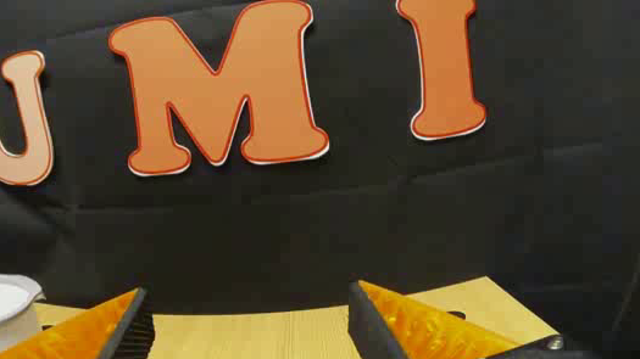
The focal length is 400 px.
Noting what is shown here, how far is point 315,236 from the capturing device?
0.702 metres

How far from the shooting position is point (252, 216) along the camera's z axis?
673 mm

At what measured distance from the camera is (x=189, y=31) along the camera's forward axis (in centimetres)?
56.6

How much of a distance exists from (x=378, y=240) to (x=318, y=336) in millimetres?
230

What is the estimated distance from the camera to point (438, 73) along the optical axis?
648 mm

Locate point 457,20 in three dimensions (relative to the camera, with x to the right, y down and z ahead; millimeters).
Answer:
(267, -311, 630)

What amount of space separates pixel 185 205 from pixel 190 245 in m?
0.091

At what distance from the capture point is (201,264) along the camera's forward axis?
2.276ft

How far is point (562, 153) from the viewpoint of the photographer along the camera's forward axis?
73.0 centimetres

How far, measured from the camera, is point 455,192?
0.716 meters

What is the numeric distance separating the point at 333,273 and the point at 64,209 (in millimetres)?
532

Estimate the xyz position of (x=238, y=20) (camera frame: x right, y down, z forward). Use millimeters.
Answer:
(-125, -292, 573)

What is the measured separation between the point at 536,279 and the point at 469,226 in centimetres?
30.6

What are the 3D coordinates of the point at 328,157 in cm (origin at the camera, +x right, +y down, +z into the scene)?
(1.5, -4.1, 65.9)

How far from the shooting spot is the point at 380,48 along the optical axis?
62.3cm

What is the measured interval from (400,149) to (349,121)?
0.358 ft

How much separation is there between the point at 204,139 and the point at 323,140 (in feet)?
0.648

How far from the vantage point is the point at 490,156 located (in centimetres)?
70.6
